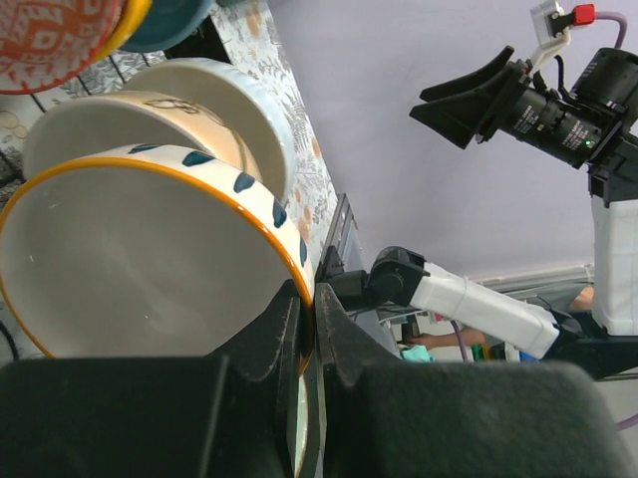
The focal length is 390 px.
What is the depth separation between the point at (96, 109) and the point at (612, 270), the farther of the two? I need it in cm.

roughly 32.1 cm

Estimate, in the real 3D scene, the distance from the point at (457, 277) to the point at (383, 189). I need it in cm.

roughly 30.0 cm

Along the viewing direction, how far away is the point at (457, 277)? I need it in cm.

roughly 57.1 cm

Would you say the point at (104, 39) sits under 24 cm away from the camera? (Y/N)

Y

Is it the case that the point at (26, 426) lies farther from the camera than the point at (221, 16)? (Y/N)

N

